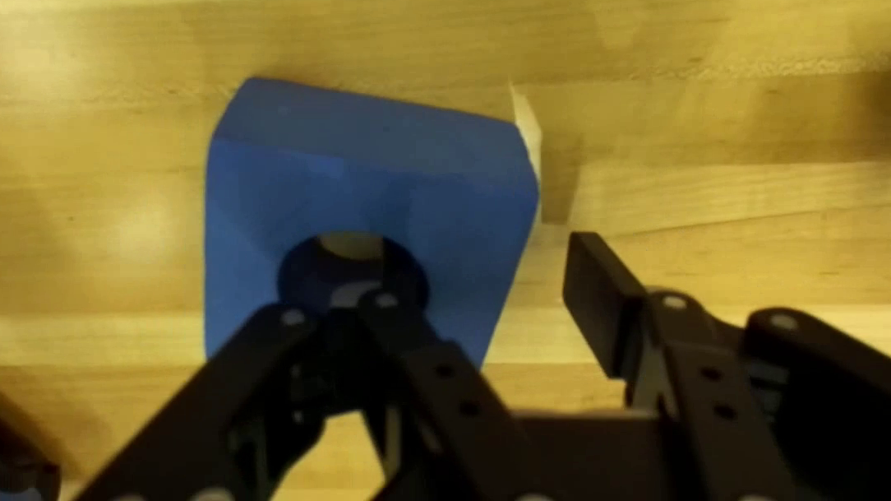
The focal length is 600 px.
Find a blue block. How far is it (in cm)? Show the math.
Location: (371, 197)
Edges: (205, 217), (532, 224)
Span in pixels = √((532 − 205)² + (224 − 217)²) = 327 px
Actual span ≈ 7.5 cm
Depth = focal length × actual span ÷ span in pixels = 600 × 7.5 ÷ 327 = 13.8 cm
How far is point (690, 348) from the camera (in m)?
0.10
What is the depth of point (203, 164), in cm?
17.5
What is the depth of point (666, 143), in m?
0.16
